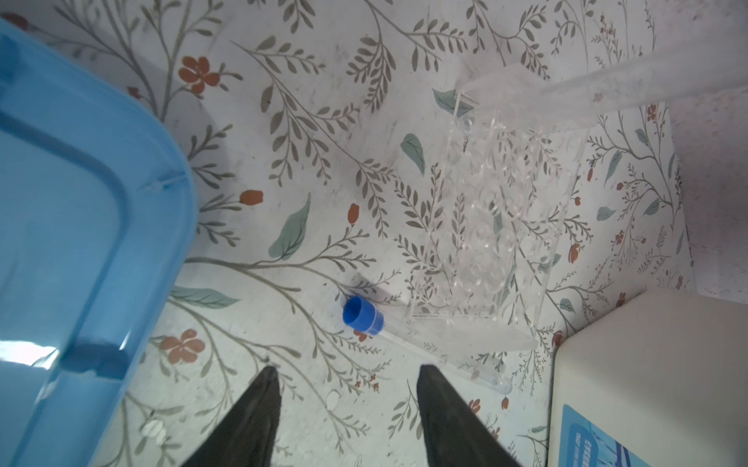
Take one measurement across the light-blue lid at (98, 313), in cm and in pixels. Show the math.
Physical size ≈ 12.1 cm
Edges: (98, 78), (98, 445)
Size in pixels = 445 - 78 = 367 px
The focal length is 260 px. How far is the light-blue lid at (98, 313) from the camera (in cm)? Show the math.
Distance from the camera = focal length · physical size / size in pixels = 260 · 12.1 / 367 = 8.6 cm
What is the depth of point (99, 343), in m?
0.097
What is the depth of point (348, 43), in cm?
12.2
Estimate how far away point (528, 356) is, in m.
0.224
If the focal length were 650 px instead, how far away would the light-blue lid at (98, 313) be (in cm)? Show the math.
Distance from the camera = focal length · physical size / size in pixels = 650 · 12.1 / 367 = 21.4 cm
